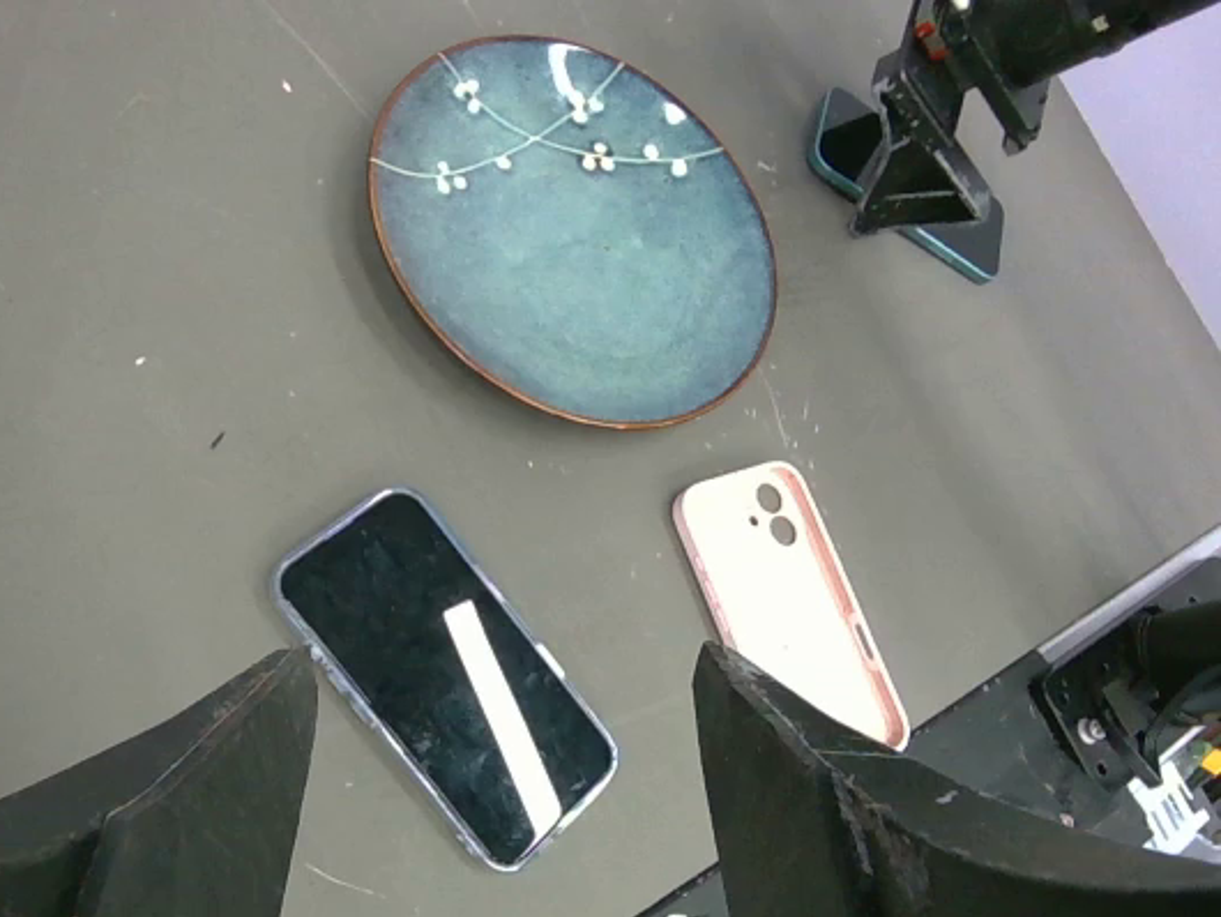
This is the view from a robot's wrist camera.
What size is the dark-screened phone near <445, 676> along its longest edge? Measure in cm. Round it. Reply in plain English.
The longest measurement of the dark-screened phone near <445, 676> is around 15cm.

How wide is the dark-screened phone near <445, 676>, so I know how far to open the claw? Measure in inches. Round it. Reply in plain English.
Edge to edge, the dark-screened phone near <445, 676> spans 3in.

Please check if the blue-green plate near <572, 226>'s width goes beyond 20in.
No.

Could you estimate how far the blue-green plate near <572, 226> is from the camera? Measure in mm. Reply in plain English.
Seen from the camera, the blue-green plate near <572, 226> lies at a depth of 440mm.

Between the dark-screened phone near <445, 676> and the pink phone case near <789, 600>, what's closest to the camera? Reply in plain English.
Comparing the dark-screened phone near <445, 676> with the pink phone case near <789, 600>, the nearer to the camera is the dark-screened phone.

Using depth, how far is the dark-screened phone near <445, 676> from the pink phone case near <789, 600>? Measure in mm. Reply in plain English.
The direct distance between the dark-screened phone near <445, 676> and the pink phone case near <789, 600> works out to 182mm.

